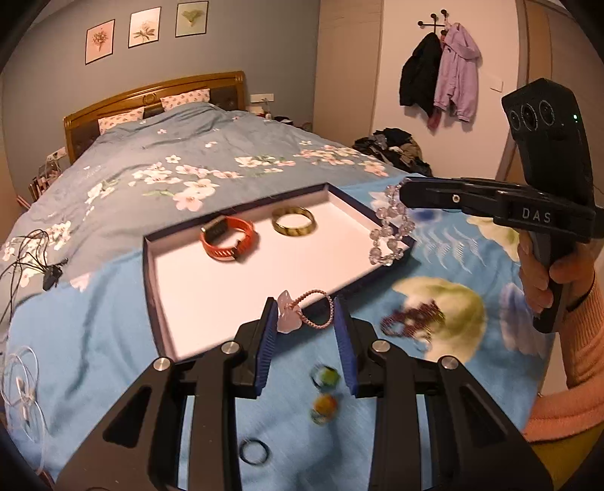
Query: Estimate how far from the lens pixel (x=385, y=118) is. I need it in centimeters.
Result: 169.1 centimeters
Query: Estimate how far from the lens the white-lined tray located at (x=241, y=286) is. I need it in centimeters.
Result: 23.9 centimeters
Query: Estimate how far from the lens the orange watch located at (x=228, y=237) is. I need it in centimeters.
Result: 30.0 centimeters
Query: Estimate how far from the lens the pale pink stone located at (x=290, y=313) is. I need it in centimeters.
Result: 12.5 centimeters
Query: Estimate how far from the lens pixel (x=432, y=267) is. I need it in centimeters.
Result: 27.6 centimeters
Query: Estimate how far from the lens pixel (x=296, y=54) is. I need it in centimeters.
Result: 187.8 centimeters
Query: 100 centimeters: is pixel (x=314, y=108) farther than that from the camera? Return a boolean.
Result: true
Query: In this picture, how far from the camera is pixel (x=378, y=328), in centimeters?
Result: 20.7 centimeters
